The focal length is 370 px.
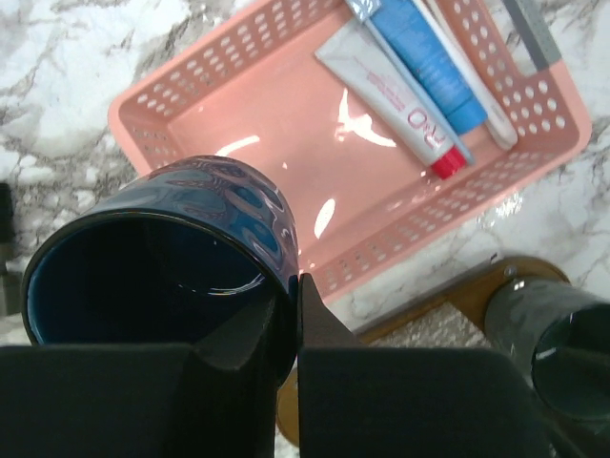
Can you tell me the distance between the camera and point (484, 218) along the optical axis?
359mm

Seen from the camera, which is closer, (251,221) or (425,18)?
(251,221)

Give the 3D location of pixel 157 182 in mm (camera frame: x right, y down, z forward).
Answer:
(-50, -17, 124)

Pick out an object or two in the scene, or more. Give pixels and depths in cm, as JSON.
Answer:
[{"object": "pink basket", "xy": [192, 86], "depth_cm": 30.7}, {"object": "dark blue cup", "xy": [220, 204], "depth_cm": 11.9}, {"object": "toothpaste", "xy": [391, 100], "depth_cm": 31.6}, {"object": "blue pack", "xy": [429, 62], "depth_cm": 31.2}, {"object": "white toothbrush", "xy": [496, 118], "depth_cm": 32.6}]

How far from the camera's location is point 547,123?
29.3 centimetres

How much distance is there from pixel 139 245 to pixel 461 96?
0.278 metres

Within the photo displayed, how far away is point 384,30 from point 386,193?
0.141m

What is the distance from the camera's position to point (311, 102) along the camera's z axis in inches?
13.42

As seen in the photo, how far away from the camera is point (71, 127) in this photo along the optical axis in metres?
0.348

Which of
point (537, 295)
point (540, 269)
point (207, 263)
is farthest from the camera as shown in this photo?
point (540, 269)

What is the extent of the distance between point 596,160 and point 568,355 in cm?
18.3

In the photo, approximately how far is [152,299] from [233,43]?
0.203 meters

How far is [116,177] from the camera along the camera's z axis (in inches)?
14.00

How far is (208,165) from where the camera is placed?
150mm

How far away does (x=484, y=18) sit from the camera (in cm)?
28.7

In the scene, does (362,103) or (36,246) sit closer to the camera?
(362,103)

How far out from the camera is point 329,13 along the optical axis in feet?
1.072

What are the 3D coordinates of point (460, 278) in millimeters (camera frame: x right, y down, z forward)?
(151, 44, 368)
